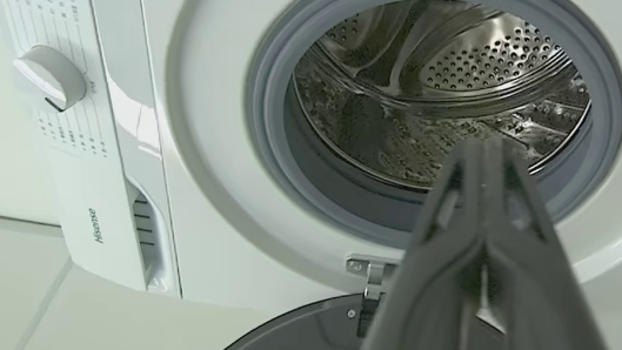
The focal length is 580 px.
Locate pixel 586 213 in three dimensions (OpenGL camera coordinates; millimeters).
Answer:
(277, -43, -562)

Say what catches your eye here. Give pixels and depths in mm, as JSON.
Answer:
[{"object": "dial", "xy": [48, 78], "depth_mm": 544}, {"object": "brand word", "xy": [97, 223], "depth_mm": 694}]

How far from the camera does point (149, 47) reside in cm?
51.0

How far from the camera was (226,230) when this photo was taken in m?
0.65

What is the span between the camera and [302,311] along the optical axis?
65.8cm

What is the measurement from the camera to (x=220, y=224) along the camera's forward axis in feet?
2.12

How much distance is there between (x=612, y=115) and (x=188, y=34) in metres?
0.36

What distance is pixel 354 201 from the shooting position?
64.8 cm

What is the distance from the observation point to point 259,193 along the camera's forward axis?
630 millimetres

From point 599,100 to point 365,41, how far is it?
0.50 m

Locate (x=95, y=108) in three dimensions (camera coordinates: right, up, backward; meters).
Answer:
(-0.182, 0.060, -0.575)

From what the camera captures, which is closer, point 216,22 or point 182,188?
point 216,22

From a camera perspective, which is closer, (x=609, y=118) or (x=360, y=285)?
(x=609, y=118)

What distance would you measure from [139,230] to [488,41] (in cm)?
54.2

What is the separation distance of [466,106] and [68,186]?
0.57m

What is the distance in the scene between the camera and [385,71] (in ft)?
3.09

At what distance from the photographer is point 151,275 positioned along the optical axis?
733mm
